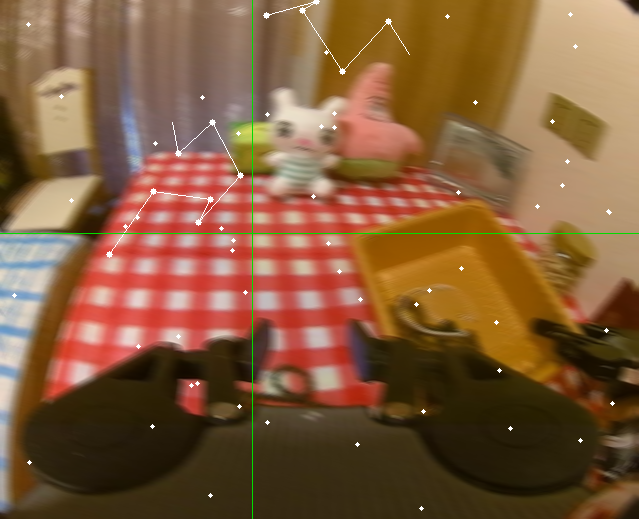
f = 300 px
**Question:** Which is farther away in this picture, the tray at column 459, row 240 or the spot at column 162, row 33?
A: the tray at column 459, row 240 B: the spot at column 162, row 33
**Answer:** B

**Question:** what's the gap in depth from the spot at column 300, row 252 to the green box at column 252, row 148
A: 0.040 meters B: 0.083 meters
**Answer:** B

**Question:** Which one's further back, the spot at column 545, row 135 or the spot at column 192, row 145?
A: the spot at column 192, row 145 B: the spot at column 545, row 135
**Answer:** A

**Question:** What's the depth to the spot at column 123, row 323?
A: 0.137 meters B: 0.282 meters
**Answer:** B

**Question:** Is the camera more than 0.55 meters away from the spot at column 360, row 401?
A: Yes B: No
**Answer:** B

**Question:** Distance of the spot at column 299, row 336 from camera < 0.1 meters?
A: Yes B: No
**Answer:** B

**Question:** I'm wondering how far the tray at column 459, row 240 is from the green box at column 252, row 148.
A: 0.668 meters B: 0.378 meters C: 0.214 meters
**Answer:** B

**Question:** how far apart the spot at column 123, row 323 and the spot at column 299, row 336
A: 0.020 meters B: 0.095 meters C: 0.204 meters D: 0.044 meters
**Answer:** C

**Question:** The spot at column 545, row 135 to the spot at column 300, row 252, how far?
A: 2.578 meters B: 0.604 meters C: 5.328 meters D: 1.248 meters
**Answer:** B

